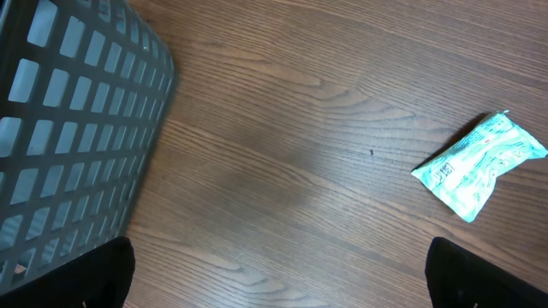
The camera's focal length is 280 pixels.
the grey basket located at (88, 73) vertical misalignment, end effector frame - up by 34 millimeters
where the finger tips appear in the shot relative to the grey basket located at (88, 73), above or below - below
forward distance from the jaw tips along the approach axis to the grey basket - 153 millimeters
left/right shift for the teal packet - right by 226 millimeters
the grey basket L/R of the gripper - left
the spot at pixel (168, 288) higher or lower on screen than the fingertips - lower
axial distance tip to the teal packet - 224 millimeters
